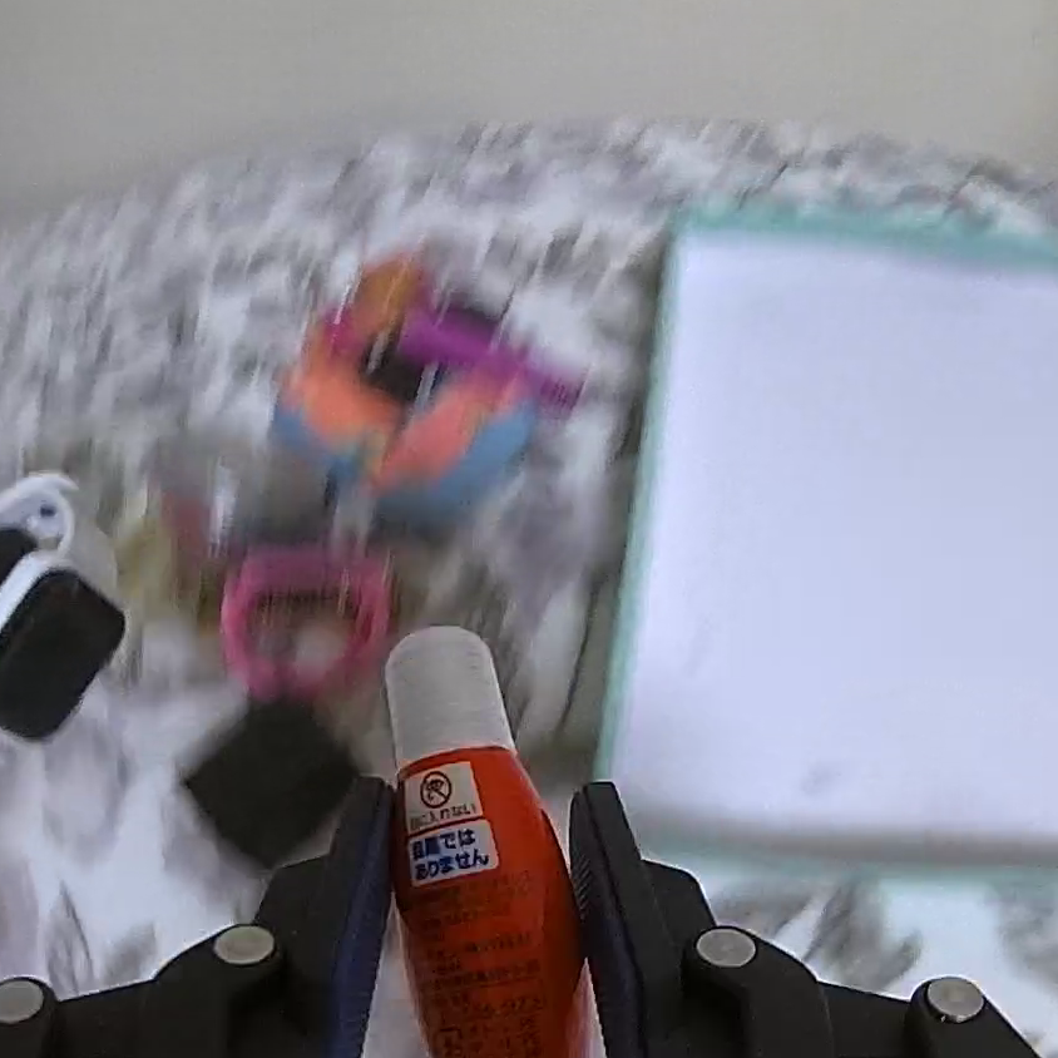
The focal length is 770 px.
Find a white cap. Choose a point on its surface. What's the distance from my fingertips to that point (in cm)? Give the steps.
Where the fingertips would meet: pixel (480, 812), depth ≈ 12.9 cm
White cap: pixel (443, 686), depth ≈ 12.5 cm
Forward = object depth − fingertip depth = 12.5 − 12.9 = -0.4 cm
Right of the fingertips ≈ -0.6 cm
Down from the fingertips ≈ -2.2 cm
Total distance = √(forward² + right² + down²) = √((-0.4)² + (-0.6)² + (-2.2)²) = 2.3 cm
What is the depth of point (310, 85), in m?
0.516
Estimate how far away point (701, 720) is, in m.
0.227
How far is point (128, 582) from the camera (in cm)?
30.7
